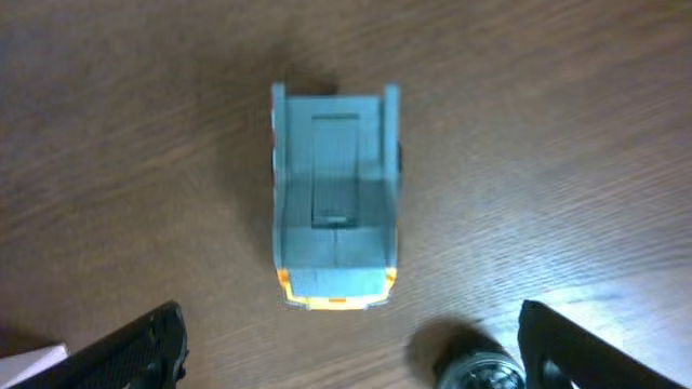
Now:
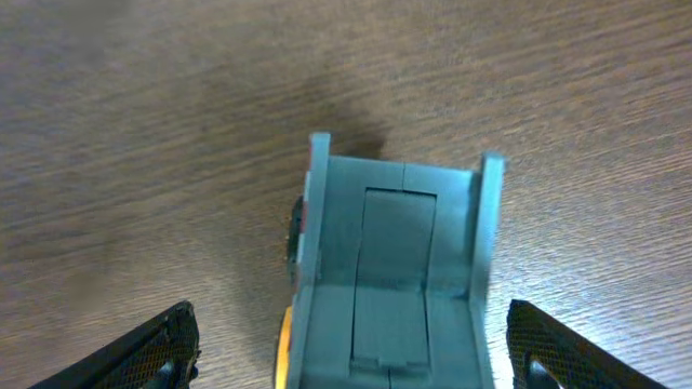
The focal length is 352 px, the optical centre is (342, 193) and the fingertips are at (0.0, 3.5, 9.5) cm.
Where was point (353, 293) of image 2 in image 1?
[311, 184]
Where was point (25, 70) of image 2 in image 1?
[57, 65]
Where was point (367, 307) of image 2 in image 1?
[320, 191]
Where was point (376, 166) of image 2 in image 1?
[316, 102]
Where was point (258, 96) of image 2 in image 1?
[237, 65]
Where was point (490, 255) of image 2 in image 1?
[394, 153]
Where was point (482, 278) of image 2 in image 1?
[392, 166]
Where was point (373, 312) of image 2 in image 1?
[324, 194]
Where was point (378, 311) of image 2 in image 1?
[328, 193]
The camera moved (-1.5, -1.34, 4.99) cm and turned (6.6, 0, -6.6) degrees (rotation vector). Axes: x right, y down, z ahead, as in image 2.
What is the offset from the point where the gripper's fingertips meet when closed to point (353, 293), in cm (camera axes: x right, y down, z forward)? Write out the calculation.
Same point in image 1: (311, 184)
Lens distortion: small
Without the rotation = (311, 184) rotated by (-6.6, 0, 6.6) degrees = (310, 221)
Parallax in y = 221 - 293 = -72 px
Pixels from centre = 221 - 193 = 28 px
Depth = (focal length * move down - pixels from centre * move ahead) / parallax = (352 * (-1.34) - 28 * 4.99) / (-72) = (-471.68 - 139.72) / (-72) = -611.4 / (-72) = 8.5 cm
Right of the camera = (x - centre x) * depth / focal length = (353 - 342) * 8.5 / 352 = 0.3 cm
Down from the camera = (y - centre y) * depth / focal length = (293 - 193) * 8.5 / 352 = 2.4 cm
Offset = (right, down, depth) - fingertips = (0.3, 2.4, 8.5) - (0.0, 3.5, 9.5) = (0.3, -1.1, -1.0) cm
Would the fingertips close on that exact spot? maybe
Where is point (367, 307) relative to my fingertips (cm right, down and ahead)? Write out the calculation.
Same point in image 1: (320, 191)
Lens distortion: small
Without the rotation = (320, 191) rotated by (-6.6, 0, 6.6) degrees = (318, 229)
Parallax in y = 229 - 307 = -78 px
Pixels from centre = 229 - 193 = 36 px
Depth = (focal length * move down - pixels from centre * move ahead) / parallax = (352 * (-1.34) - 36 * 4.99) / (-78) = (-471.68 - 179.64) / (-78) = -651.32 / (-78) = 8.4 cm
Right of the camera = (x - centre x) * depth / focal length = (367 - 342) * 8.4 / 352 = 0.6 cm
Down from the camera = (y - centre y) * depth / focal length = (307 - 193) * 8.4 / 352 = 2.7 cm
Offset = (right, down, depth) - fingertips = (0.6, 2.7, 8.4) - (0.0, 3.5, 9.5) = (0.6, -0.8, -1.1) cm
Would the fingertips close on that exact spot? maybe
